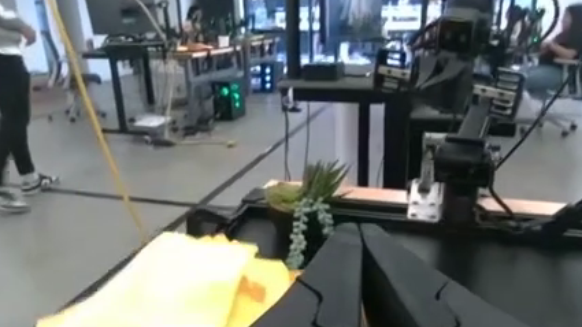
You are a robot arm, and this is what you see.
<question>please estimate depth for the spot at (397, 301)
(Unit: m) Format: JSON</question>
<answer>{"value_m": 0.071}</answer>
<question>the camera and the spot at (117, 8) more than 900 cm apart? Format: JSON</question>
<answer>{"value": false}</answer>
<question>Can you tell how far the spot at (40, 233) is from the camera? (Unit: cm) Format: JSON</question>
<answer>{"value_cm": 275.5}</answer>
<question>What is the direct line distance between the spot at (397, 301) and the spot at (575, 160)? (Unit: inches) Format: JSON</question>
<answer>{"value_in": 163.6}</answer>
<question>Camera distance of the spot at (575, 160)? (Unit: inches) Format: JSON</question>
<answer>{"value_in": 137.9}</answer>
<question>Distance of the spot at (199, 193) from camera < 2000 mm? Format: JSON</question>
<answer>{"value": false}</answer>
